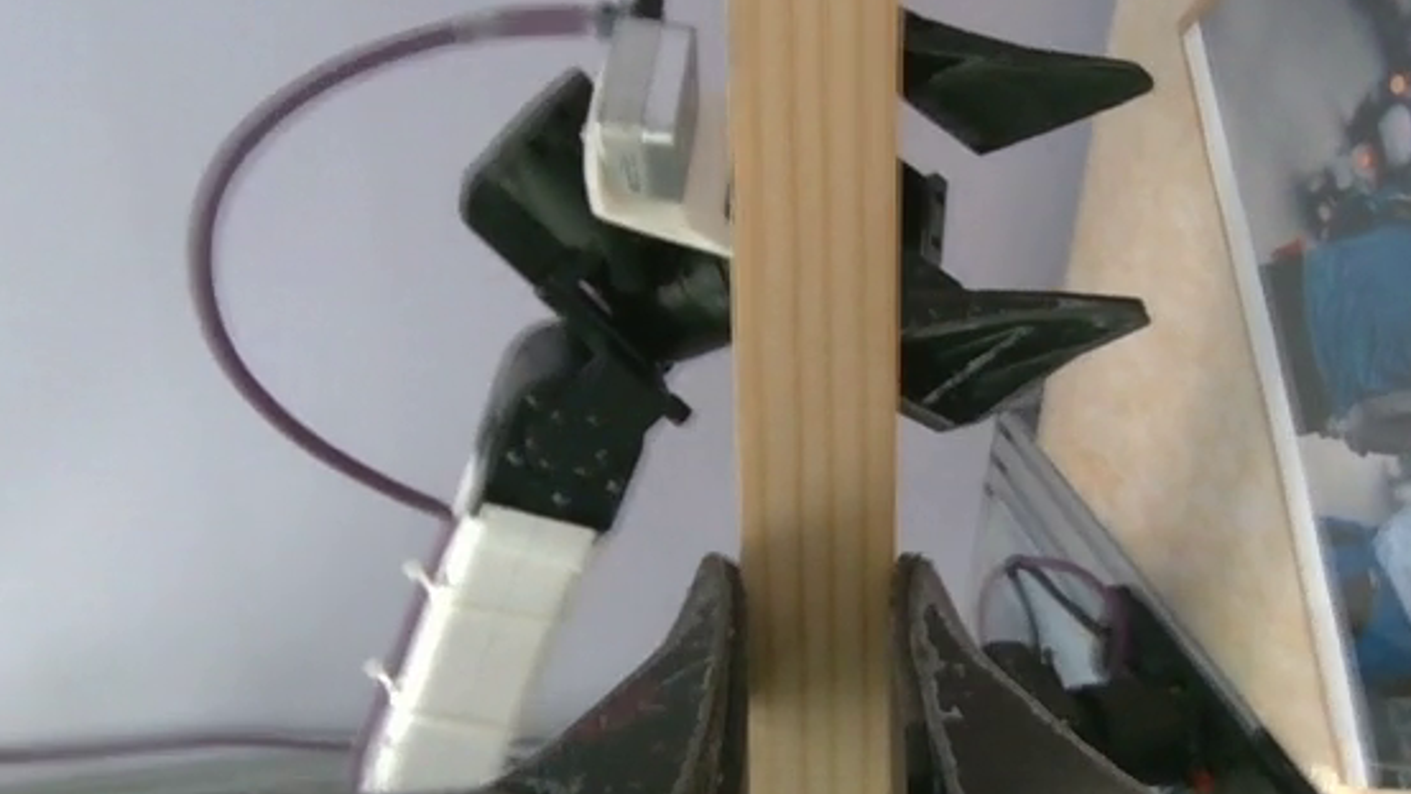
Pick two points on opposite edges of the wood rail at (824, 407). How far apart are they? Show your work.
Real span ≈ 1.8 cm
Endpoints: (737, 409), (895, 407)
Apparent span = √((895 - 737)² + (409 - 407)²) = 158 px
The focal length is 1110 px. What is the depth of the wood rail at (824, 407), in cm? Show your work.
Distance = focal length · real span / apparent span = 1110 · 1.8 / 158 = 12.6 cm
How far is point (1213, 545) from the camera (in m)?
0.612
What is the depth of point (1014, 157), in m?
0.782
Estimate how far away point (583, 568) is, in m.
0.460
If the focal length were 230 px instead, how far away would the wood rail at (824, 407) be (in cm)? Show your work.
Distance = focal length · real span / apparent span = 230 · 1.8 / 158 = 2.6 cm
